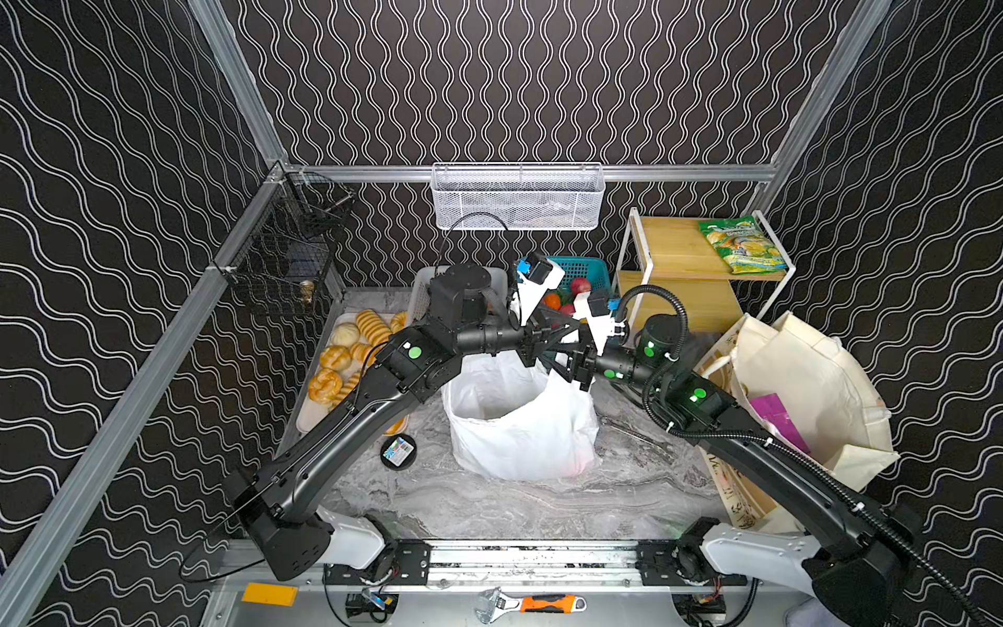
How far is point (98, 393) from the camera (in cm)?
52.2
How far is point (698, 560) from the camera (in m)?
0.659
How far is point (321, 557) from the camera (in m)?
0.469
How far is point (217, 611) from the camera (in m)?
0.714
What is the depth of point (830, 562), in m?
0.463
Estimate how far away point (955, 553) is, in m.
0.566
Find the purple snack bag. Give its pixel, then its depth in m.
(771, 406), 0.805 m
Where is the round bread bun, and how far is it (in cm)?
(327, 384), 96.4 cm
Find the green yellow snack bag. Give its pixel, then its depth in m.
(746, 249), 0.800 m
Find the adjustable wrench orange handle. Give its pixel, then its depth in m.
(491, 606), 0.715 m
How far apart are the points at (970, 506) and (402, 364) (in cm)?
79.9
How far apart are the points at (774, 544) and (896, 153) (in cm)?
67.4
